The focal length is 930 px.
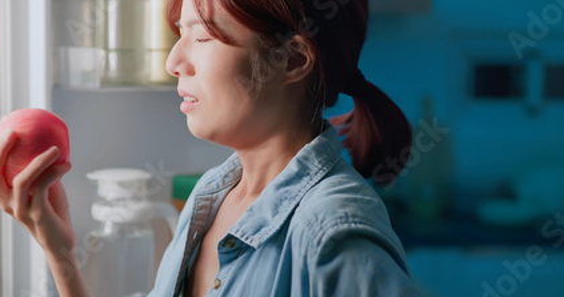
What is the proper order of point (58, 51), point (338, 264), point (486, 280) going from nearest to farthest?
point (338, 264) → point (58, 51) → point (486, 280)

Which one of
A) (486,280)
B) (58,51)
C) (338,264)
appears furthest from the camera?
(486,280)

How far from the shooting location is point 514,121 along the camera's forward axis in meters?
2.44

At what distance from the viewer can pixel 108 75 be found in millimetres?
1174

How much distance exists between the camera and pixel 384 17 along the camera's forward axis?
7.50 ft

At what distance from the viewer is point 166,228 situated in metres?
1.28

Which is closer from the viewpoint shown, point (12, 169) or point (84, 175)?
point (12, 169)

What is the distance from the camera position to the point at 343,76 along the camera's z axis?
0.74 m

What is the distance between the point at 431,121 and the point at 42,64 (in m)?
1.40

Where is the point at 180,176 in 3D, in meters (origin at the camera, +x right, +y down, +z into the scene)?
(-0.14, 0.04, 1.28)

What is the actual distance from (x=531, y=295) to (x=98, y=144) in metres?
1.31

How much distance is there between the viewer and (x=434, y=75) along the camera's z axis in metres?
2.33

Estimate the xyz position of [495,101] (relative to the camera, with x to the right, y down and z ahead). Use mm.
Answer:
(537, -118, 2404)

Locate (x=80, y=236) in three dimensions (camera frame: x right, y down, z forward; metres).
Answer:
(-0.27, 0.12, 1.23)

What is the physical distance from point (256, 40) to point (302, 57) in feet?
0.13

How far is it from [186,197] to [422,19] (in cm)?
120

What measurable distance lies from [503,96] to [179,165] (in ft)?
4.28

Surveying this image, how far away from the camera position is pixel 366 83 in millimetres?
762

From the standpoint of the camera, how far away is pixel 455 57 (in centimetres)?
234

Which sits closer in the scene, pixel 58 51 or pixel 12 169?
pixel 12 169

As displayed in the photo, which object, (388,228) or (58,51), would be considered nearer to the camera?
(388,228)

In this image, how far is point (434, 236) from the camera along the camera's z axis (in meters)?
2.11

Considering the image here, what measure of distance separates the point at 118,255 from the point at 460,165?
1376 millimetres
